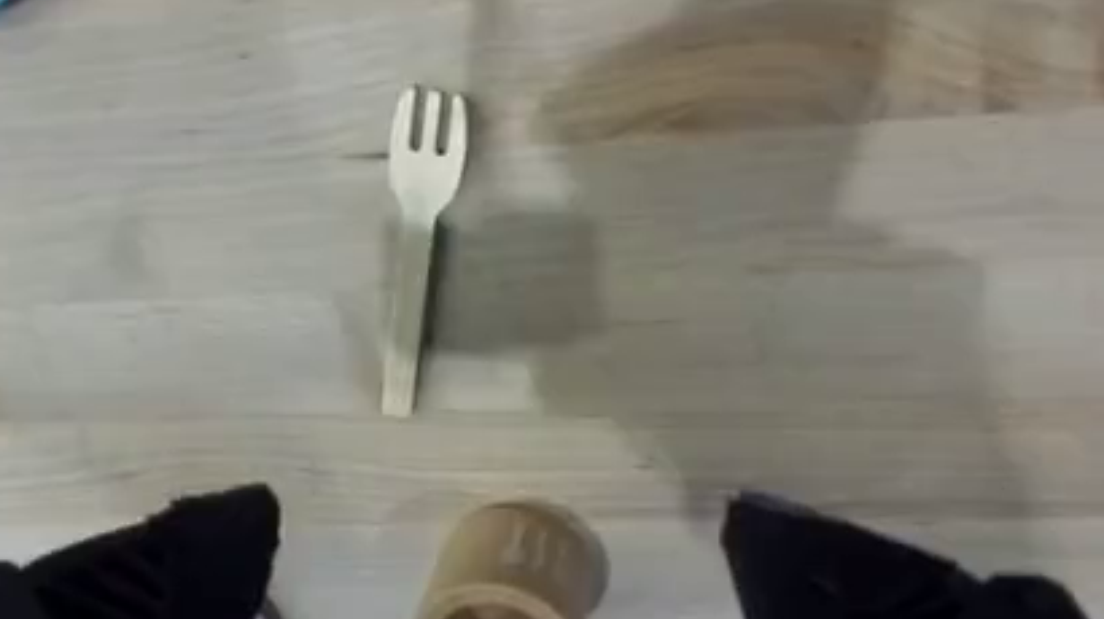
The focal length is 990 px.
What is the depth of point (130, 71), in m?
0.33
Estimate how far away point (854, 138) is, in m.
0.30
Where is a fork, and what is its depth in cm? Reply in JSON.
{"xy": [432, 119], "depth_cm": 31.6}
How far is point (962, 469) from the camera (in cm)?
33.9
